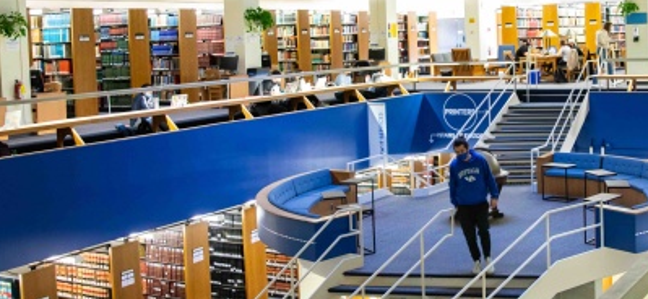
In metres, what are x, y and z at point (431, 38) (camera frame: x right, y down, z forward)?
(3.33, -3.46, 30.15)

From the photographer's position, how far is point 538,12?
2991 cm

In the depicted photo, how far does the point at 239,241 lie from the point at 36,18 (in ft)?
20.4

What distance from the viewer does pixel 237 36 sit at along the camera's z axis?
58.1 feet

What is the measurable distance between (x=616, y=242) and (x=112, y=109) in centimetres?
1038

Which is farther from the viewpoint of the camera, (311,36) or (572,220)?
(311,36)

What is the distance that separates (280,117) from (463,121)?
5.09 meters

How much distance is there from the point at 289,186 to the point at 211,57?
28.3 ft

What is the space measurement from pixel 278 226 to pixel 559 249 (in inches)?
130

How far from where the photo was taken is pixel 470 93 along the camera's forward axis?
729 inches

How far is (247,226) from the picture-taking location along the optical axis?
14.7m

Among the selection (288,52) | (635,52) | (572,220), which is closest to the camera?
(572,220)

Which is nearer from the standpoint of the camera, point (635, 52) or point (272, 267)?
point (272, 267)

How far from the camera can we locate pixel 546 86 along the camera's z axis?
1900 cm

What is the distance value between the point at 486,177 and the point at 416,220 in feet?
11.6

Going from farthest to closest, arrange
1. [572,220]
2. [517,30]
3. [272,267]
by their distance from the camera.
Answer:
1. [517,30]
2. [272,267]
3. [572,220]

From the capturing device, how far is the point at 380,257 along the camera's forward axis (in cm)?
1147

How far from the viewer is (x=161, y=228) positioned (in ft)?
44.2

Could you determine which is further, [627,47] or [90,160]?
[627,47]

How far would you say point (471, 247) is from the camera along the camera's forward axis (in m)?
10.1

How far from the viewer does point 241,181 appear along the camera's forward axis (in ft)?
45.8

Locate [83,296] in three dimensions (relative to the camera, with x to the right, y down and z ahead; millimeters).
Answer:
(-3084, 1893, 12987)

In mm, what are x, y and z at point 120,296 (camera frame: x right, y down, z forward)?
(-2526, 1837, 12558)
